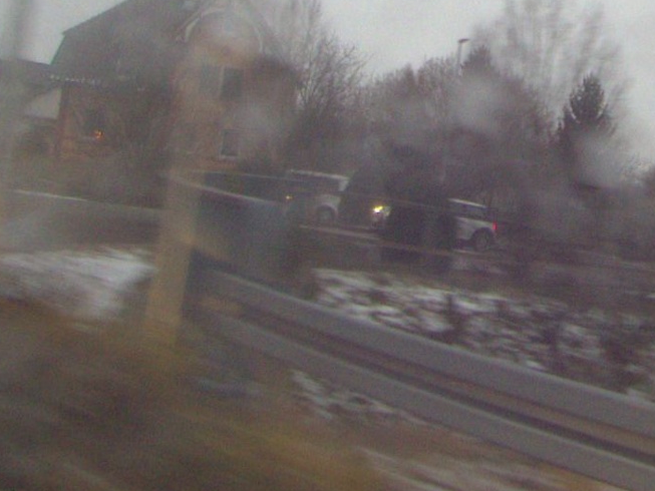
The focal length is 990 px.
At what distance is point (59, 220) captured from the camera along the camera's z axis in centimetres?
2204

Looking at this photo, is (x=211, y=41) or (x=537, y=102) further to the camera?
(x=211, y=41)

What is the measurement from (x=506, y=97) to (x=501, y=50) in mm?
2125

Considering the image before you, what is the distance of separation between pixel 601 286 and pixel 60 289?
13.7ft

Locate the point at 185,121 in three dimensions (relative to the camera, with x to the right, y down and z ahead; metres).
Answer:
(-4.46, -3.89, 33.00)

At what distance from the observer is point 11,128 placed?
21.5m

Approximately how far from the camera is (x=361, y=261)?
1508cm

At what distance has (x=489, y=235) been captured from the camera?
1818 centimetres

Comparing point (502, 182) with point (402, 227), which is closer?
point (402, 227)

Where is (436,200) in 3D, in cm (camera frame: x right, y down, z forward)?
(176, -68, 1569)

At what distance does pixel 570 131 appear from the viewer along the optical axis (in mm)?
17465

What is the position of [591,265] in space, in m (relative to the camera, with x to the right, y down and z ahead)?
(2.16, 0.16, 7.93)

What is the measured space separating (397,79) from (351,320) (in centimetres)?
3513

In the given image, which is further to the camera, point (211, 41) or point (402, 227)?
point (211, 41)

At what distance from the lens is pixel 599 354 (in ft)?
27.4

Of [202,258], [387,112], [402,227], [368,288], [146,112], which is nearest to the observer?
[202,258]

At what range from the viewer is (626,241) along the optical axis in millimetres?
8097

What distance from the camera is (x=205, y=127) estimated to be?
3328 cm

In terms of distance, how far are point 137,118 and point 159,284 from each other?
27.0 m

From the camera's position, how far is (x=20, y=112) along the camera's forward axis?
21.5 meters

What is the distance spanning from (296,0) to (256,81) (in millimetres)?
26509

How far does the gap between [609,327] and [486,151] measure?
29.0 feet

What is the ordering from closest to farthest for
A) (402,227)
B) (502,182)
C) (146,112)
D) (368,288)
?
(368,288) → (402,227) → (502,182) → (146,112)
